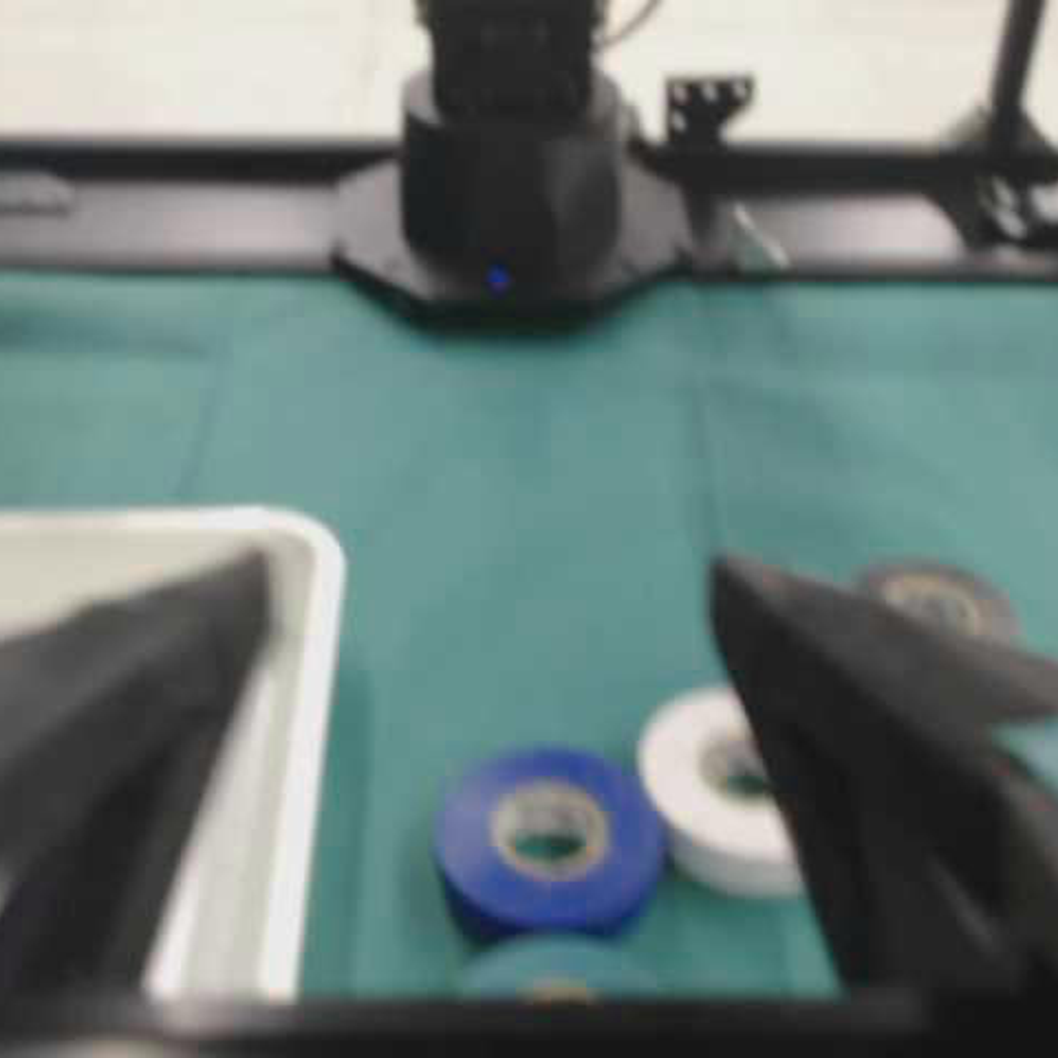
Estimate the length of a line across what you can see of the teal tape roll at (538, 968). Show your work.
Physical size ≈ 5.3 cm
Edges: (470, 969), (644, 969)
Size in pixels = 644 - 470 = 174 px
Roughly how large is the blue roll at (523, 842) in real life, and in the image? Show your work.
Physical size ≈ 7.5 cm
Edges: (437, 844), (664, 840)
Size in pixels = √((664 - 437)² + (844 - 840)²) = 227 px
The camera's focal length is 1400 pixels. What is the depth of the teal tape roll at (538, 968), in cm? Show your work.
Depth = focal length · physical size / size in pixels = 1400 · 5.3 / 174 = 42.6 cm
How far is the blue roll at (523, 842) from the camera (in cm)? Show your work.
Depth = focal length · physical size / size in pixels = 1400 · 7.5 / 227 = 46.3 cm
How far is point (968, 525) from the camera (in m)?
0.64
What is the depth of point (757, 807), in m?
0.47
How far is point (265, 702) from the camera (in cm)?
53.8
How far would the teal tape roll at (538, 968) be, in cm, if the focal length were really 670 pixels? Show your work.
Depth = focal length · physical size / size in pixels = 670 · 5.3 / 174 = 20.4 cm
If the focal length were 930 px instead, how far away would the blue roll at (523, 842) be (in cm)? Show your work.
Depth = focal length · physical size / size in pixels = 930 · 7.5 / 227 = 30.7 cm
